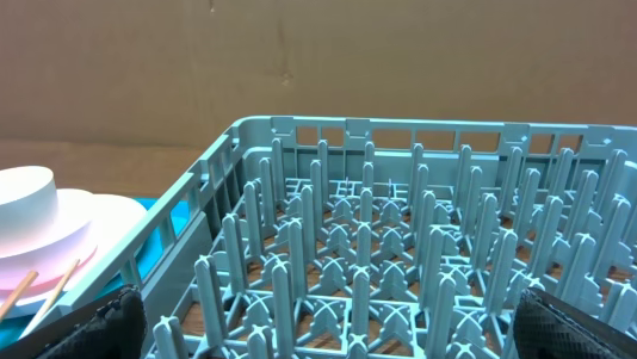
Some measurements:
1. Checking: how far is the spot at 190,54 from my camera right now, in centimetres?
About 60.1 centimetres
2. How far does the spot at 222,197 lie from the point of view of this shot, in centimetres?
About 42.2 centimetres
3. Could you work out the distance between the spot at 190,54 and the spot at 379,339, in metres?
About 0.504 metres
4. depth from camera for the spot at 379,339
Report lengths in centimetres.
About 29.6 centimetres
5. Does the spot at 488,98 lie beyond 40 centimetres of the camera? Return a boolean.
True
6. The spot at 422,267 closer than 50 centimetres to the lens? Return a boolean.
True
